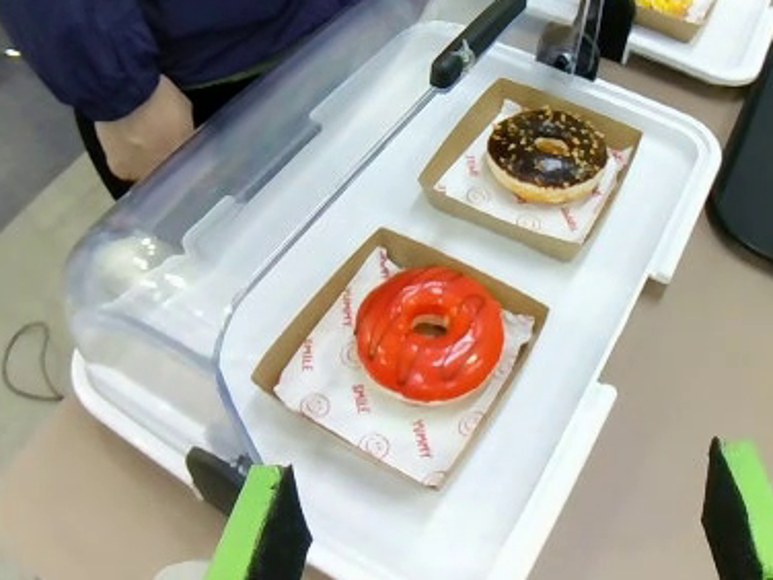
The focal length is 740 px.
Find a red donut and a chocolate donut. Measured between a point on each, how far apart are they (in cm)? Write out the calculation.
Red donut: at (430, 334), depth ~ 46.3 cm
Chocolate donut: at (549, 155), depth ~ 56.5 cm
Offset in the image plane ~ 15.7 cm
Depth offset = 56.5 - 46.3 = 10.2 cm
Distance = sqrt(offset in the image plane**2 + depth offset**2) = sqrt(15.7**2 + 10.2**2) = 18.7 cm
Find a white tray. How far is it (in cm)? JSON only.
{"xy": [443, 556], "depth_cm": 39.7}
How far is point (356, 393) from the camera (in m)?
0.454
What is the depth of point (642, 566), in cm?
40.2
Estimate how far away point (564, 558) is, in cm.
40.4
